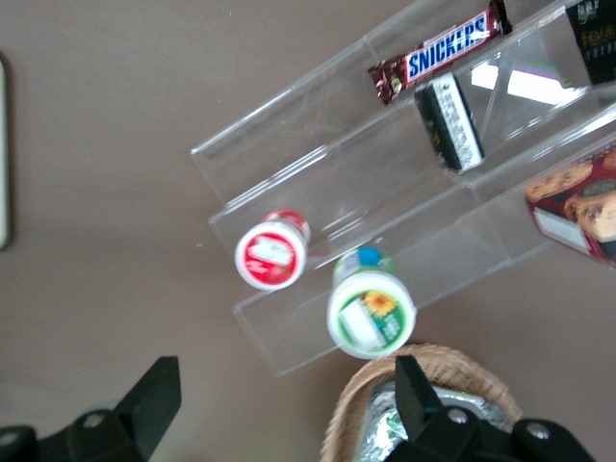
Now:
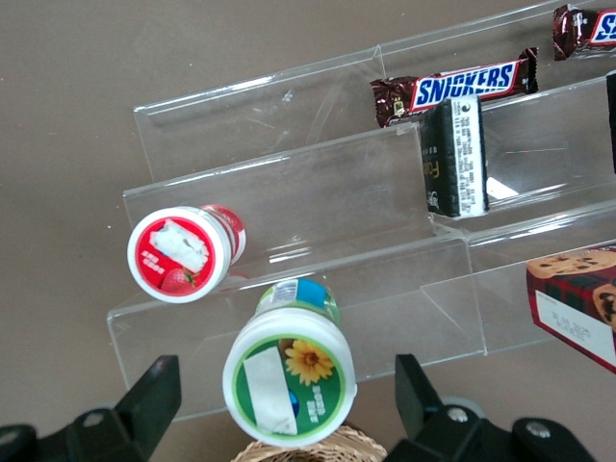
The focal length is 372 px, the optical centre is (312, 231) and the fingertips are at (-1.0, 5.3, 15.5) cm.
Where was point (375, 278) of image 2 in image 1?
[412, 231]
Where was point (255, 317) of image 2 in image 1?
[337, 284]
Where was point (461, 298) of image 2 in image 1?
[481, 227]
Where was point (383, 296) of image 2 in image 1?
[422, 241]
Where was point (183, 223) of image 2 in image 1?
[268, 235]
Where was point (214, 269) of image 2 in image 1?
[298, 259]
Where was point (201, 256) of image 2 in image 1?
[288, 253]
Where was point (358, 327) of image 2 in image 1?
[409, 269]
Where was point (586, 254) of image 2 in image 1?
[567, 170]
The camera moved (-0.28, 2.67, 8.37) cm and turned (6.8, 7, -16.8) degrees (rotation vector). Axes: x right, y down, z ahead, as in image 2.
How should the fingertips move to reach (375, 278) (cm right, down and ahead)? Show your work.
Same point in image 1: (412, 231)
Lens distortion: small
With the camera's turn undone = (412, 231) rotated by (-6.8, -7, 16.8) degrees = (355, 296)
Parallax in x = 355 - 375 = -20 px
Pixels from centre = 355 - 312 = 43 px
Depth = (focal length * move right - pixels from centre * move ahead) / parallax = (372 * (-0.28) - 43 * 8.37) / (-20) = (-104.16 - 359.91) / (-20) = -464.07 / (-20) = 23.2 cm
Right of the camera = (x - centre x) * depth / focal length = (375 - 312) * 23.2 / 372 = 3.9 cm
Down from the camera = (y - centre y) * depth / focal length = (278 - 231) * 23.2 / 372 = 2.9 cm
From the fingertips = (right, down, depth) - fingertips = (3.9, 2.9, 23.2) - (-1.0, 5.3, 15.5) = (4.9, -2.4, 7.7) cm
Would the fingertips close on that exact spot? no
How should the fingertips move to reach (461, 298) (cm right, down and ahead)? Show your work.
Same point in image 1: (481, 227)
Lens distortion: small
With the camera's turn undone = (481, 227) rotated by (-6.8, -7, 16.8) degrees = (419, 311)
Parallax in x = 419 - 461 = -42 px
Pixels from centre = 419 - 312 = 107 px
Depth = (focal length * move right - pixels from centre * move ahead) / parallax = (372 * (-0.28) - 107 * 8.37) / (-42) = (-104.16 - 895.59) / (-42) = -999.75 / (-42) = 23.8 cm
Right of the camera = (x - centre x) * depth / focal length = (461 - 312) * 23.8 / 372 = 9.5 cm
Down from the camera = (y - centre y) * depth / focal length = (298 - 231) * 23.8 / 372 = 4.3 cm
From the fingertips = (right, down, depth) - fingertips = (9.5, 4.3, 23.8) - (-1.0, 5.3, 15.5) = (10.5, -1.0, 8.3) cm
Would the fingertips close on that exact spot? no
